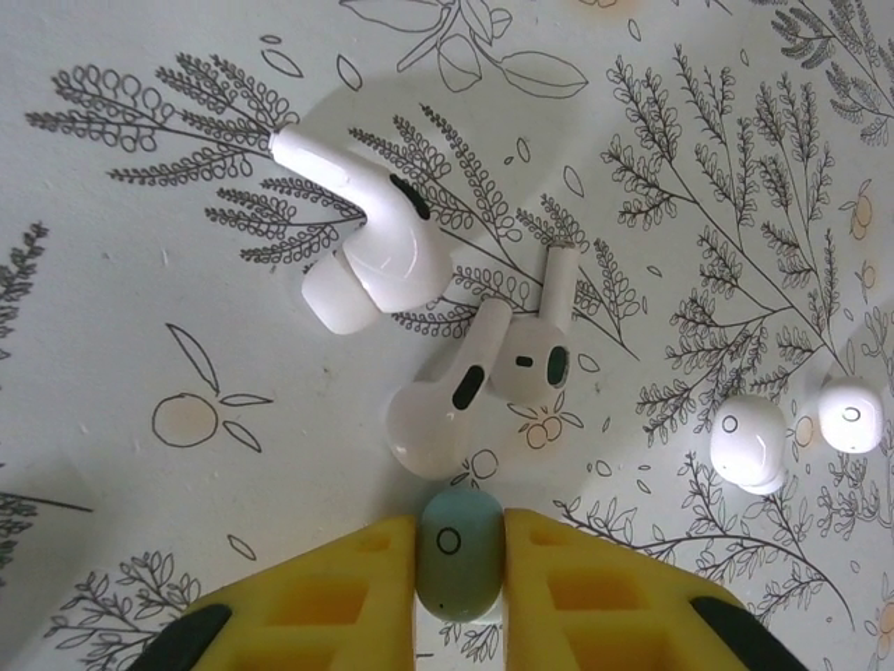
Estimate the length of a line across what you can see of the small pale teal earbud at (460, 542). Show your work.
True size ≈ 2.2 cm
Edges: (460, 487), (460, 622)
Size in the image = 622 - 487 = 135 px
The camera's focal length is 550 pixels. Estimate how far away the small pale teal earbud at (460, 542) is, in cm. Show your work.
Depth = focal length · true size / size in the image = 550 · 2.2 / 135 = 9.0 cm
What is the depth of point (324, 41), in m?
0.083
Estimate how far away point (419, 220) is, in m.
0.076
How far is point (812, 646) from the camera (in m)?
0.165
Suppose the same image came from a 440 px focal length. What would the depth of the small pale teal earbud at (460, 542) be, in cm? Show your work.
Depth = focal length · true size / size in the image = 440 · 2.2 / 135 = 7.2 cm
